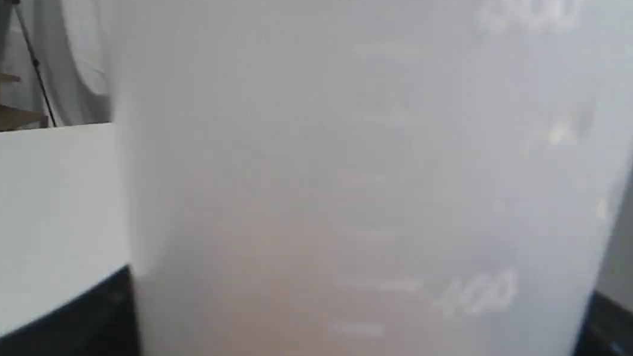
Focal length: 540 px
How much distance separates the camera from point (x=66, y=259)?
About 0.6 m from the camera.
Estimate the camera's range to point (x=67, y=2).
I'd estimate 2.6 m.
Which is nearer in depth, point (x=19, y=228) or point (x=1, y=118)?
Going with point (x=19, y=228).
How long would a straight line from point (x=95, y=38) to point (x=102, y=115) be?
approx 0.4 m
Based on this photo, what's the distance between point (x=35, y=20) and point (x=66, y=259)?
Roughly 2.6 m in a straight line.
